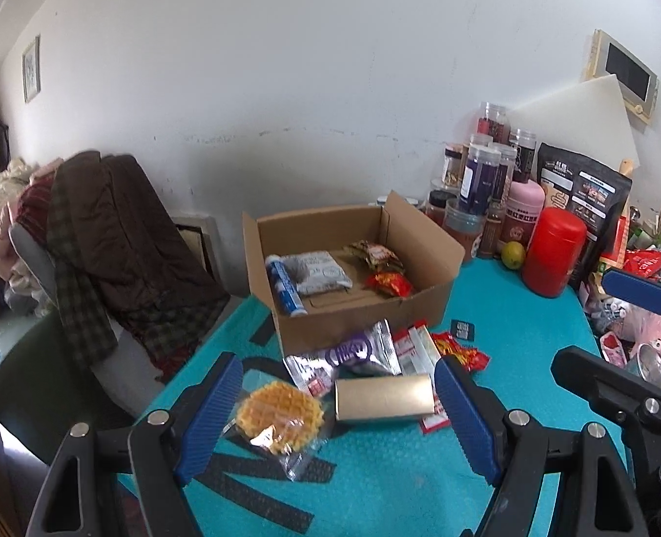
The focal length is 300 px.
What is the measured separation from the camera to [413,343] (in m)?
0.346

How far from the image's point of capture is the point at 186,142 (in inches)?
31.26

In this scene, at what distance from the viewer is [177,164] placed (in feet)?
2.781

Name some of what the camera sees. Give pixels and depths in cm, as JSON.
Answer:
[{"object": "box", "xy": [367, 310], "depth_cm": 33.2}, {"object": "waffle packet", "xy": [280, 415], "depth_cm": 26.4}, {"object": "desk", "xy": [385, 506], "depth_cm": 21.4}]

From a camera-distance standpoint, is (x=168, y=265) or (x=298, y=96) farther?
(x=168, y=265)

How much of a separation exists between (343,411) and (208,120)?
82.0 centimetres

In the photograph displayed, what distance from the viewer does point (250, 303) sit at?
17.67 inches

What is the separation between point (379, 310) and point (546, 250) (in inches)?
13.58

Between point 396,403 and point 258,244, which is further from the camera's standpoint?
point 258,244

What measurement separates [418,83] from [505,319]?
0.515 m

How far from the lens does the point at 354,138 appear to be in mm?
668

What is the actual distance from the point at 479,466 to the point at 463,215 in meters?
0.486

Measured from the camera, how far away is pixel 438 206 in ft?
1.835

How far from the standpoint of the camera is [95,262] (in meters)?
0.548

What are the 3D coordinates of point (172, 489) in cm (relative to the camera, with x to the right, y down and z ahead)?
(-3.5, 4.8, 4.5)

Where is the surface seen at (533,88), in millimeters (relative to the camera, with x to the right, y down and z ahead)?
(443, -402, 457)

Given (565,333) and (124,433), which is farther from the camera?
(565,333)

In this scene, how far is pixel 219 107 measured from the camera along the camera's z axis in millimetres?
705
